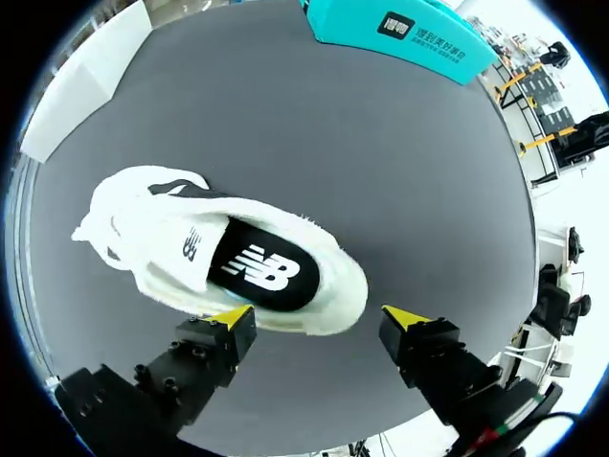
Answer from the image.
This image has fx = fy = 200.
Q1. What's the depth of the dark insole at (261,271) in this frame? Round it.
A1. 16 centimetres

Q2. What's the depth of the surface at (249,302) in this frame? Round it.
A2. 15 centimetres

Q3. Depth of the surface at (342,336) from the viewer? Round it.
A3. 20 centimetres

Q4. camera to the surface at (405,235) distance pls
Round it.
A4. 22 centimetres

